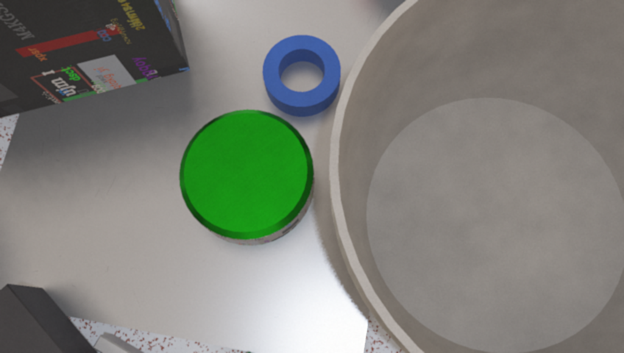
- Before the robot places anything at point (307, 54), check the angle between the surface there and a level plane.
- Around 90°.
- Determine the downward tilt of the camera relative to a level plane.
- Around 75°.
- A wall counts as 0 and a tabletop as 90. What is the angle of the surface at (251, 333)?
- Around 90°.
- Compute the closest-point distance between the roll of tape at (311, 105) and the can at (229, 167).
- Around 0.5 inches.
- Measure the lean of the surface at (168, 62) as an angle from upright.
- Around 0°.
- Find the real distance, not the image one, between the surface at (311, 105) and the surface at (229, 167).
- Around 2.8 inches.
